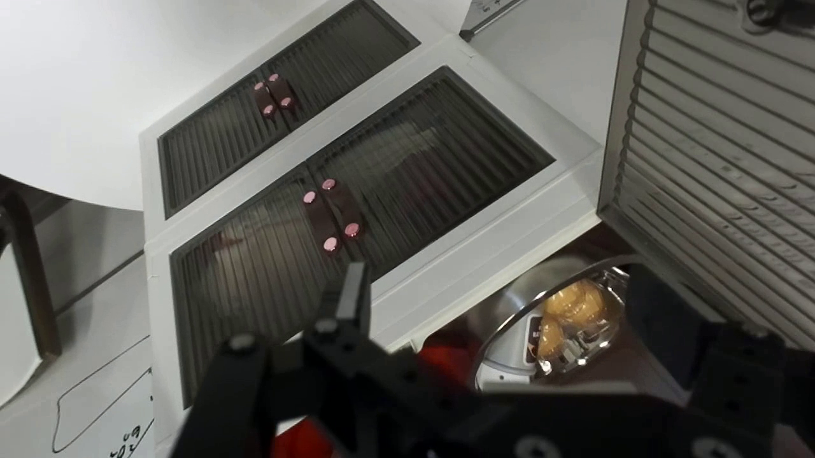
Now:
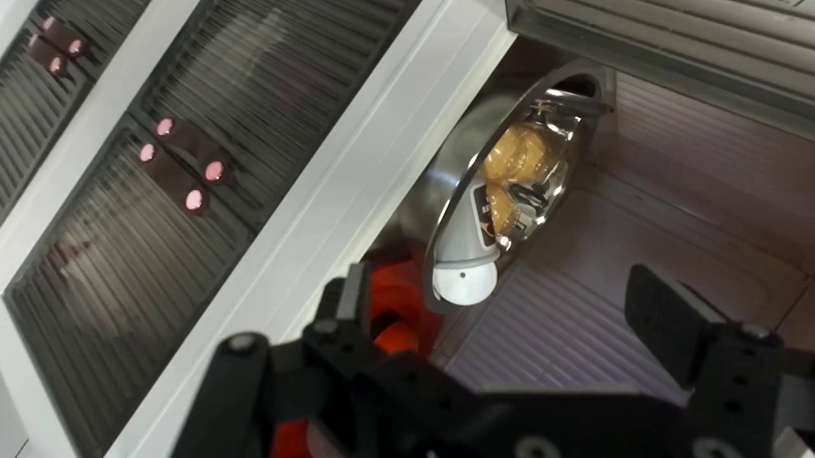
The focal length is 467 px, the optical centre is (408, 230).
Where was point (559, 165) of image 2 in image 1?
[611, 325]
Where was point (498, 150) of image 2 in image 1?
[561, 294]
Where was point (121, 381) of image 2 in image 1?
hidden
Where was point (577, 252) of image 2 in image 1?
hidden
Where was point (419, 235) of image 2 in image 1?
[479, 334]
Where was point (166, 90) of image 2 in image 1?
[336, 155]
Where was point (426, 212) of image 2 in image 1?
[491, 319]
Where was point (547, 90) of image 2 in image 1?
[613, 267]
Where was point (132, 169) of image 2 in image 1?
[292, 200]
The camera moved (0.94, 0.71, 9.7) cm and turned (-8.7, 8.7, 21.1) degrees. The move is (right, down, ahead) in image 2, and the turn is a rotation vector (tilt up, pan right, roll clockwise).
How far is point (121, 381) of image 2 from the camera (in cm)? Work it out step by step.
Same point in image 1: hidden, so can't triangulate
Depth ~ 31.7 cm
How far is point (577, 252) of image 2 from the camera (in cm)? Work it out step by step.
Same point in image 1: hidden, so can't triangulate
Depth ~ 53.8 cm
